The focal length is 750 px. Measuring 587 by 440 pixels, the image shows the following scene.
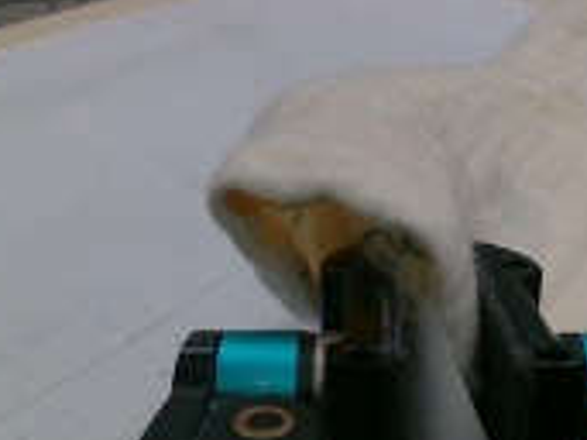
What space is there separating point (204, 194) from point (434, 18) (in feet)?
0.825

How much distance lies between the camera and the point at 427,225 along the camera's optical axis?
0.284ft

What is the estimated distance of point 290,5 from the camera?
0.503 meters

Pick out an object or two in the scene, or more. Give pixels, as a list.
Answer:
- cloth (550, 132)

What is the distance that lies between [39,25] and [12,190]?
0.186 m

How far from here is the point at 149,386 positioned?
0.229 meters

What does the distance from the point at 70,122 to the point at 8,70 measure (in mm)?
69

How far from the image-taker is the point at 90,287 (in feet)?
0.873

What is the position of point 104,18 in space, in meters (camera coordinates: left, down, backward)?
(0.113, -0.121, -0.472)

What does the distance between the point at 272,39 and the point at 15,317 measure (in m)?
0.256

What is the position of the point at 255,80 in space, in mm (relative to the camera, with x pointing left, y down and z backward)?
(19, -74, -407)

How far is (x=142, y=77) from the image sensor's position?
40.4 centimetres

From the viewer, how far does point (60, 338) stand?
24.5 centimetres

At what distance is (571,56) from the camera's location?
24.3 cm

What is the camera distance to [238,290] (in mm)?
265
